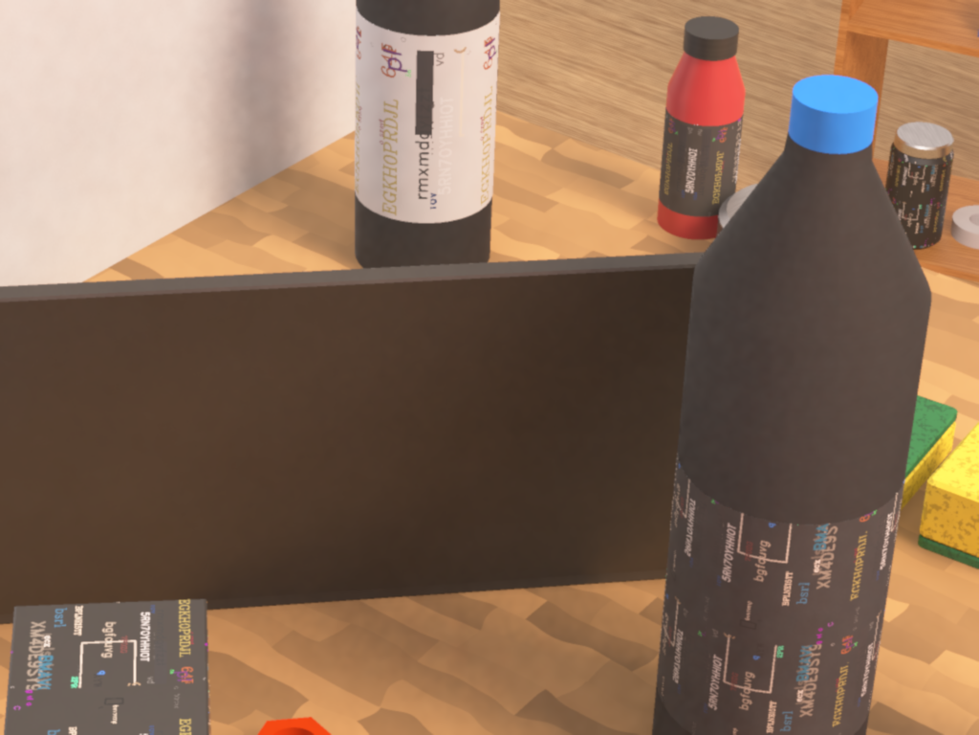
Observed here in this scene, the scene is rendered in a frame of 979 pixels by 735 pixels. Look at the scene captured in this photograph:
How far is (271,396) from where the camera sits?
101.2 cm

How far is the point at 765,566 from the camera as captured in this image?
0.94 metres

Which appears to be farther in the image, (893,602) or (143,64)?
(143,64)

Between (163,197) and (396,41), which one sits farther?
(163,197)

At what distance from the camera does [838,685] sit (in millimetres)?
981

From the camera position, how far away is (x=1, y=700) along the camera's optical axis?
42.01 inches

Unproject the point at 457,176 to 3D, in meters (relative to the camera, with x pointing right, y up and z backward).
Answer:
(-0.017, 0.102, -1.335)

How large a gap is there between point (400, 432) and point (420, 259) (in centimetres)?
32.7

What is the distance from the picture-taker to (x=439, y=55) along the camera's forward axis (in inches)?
50.86

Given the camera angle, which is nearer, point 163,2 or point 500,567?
point 500,567

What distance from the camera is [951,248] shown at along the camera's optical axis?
9.379 ft

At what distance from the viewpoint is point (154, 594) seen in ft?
3.63

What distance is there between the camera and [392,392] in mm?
1021

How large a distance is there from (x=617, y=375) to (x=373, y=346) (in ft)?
0.35

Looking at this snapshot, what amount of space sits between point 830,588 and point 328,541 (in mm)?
247

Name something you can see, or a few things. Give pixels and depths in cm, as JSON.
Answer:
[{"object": "bottle", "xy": [793, 439], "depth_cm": 91.1}]

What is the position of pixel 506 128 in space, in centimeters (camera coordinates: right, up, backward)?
(1.0, 14.6, -152.8)

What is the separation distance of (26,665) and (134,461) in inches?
9.23
